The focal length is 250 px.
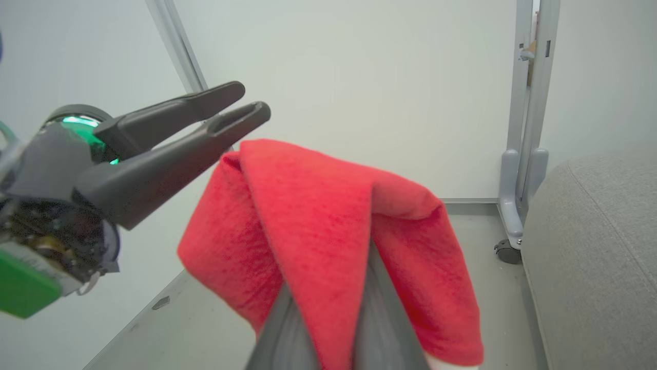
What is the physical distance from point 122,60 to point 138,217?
793mm

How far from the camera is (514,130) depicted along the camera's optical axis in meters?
0.656

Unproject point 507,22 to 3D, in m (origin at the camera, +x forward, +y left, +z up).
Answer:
(0.556, -0.416, 0.372)

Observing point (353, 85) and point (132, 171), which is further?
point (353, 85)

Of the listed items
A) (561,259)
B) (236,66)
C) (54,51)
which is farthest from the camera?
(236,66)

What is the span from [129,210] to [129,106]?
753 mm

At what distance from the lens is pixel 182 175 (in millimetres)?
115

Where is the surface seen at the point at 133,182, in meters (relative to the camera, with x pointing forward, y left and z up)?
(0.104, 0.081, 0.001)

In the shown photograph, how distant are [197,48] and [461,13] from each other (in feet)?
2.689

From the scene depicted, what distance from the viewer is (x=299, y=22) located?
0.710m

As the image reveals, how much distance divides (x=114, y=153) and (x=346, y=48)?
0.692m

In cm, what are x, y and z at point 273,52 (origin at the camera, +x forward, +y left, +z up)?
(78.1, 16.6, 41.5)

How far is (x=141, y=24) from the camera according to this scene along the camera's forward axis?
0.689m

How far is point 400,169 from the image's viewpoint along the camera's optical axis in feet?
2.700

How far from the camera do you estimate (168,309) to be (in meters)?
0.792

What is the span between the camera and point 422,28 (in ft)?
2.029

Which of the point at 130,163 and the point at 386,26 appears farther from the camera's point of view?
the point at 386,26

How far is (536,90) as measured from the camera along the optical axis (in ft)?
1.953

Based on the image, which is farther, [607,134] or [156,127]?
[607,134]

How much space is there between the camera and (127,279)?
26.47 inches

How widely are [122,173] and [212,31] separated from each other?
0.916m

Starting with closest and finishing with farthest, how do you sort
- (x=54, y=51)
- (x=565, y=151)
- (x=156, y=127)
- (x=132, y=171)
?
1. (x=132, y=171)
2. (x=156, y=127)
3. (x=54, y=51)
4. (x=565, y=151)

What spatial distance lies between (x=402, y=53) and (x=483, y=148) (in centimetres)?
35.0
